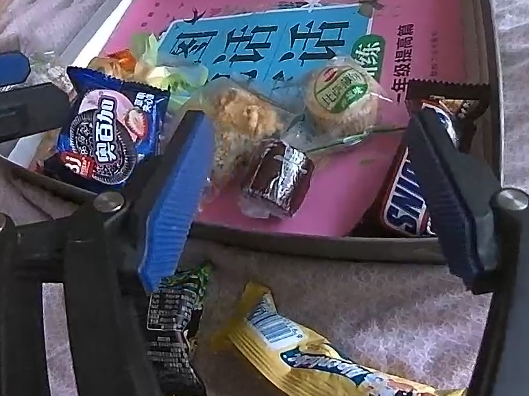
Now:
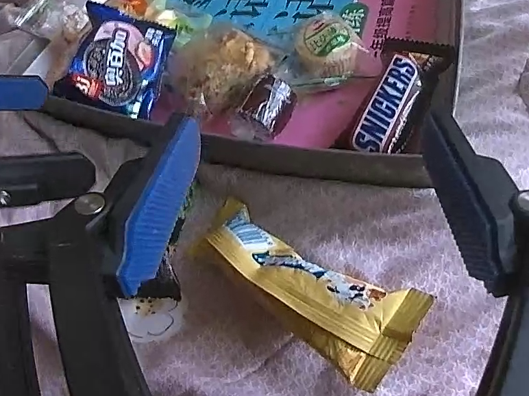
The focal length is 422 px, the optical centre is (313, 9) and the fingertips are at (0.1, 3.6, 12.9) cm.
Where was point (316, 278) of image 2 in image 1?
[356, 384]
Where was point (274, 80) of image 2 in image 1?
[285, 148]
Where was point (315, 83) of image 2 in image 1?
[333, 145]
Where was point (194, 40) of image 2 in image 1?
[191, 100]
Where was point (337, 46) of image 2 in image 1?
[354, 100]
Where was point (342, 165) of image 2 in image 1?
[375, 248]
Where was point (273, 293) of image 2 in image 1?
out of view
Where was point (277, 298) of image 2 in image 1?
out of view
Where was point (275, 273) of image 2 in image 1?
[309, 378]
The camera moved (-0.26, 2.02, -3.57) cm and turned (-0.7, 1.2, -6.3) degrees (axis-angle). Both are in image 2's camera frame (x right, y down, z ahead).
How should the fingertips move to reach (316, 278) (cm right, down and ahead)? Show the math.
Same point in image 1: (356, 384)
Lens distortion: too large to triangulate
Estimated depth ≈ 13.0 cm
Right of the camera ≈ 0.1 cm
Down from the camera ≈ 9.7 cm
From the fingertips = (right, down, depth) − fingertips = (0.1, 9.7, 13.0) − (0.1, 3.6, 12.9) = (0.0, 6.1, 0.1) cm
Between the fingers? no
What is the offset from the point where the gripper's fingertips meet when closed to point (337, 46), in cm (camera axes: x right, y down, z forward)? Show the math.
Same point in image 1: (354, 100)
Lens distortion: small
Corrected for the turn = (354, 100) rotated by (0.7, -1.2, 6.3) degrees = (335, 98)
Disparity in y = 98 − 46 = 52 px
Pixels from centre = 98 − 9 = 89 px
Depth = (focal length × move down − pixels from centre × move ahead) ÷ disparity = (422 × 2.02 − 89 × (-3.57)) ÷ 52 = (852.44 − (-317.73)) ÷ 52 = 1170.17 ÷ 52 = 22.5 cm
Right of the camera = (x − centre x) × depth ÷ focal length = (337 − 313) × 22.5 ÷ 422 = 1.3 cm
Down from the camera = (y − centre y) × depth ÷ focal length = (46 − 9) × 22.5 ÷ 422 = 2.0 cm
From the fingertips = (right, down, depth) − fingertips = (1.3, 2.0, 22.5) − (0.1, 3.6, 12.9) = (1.2, -1.6, 9.6) cm
Between the fingers? no
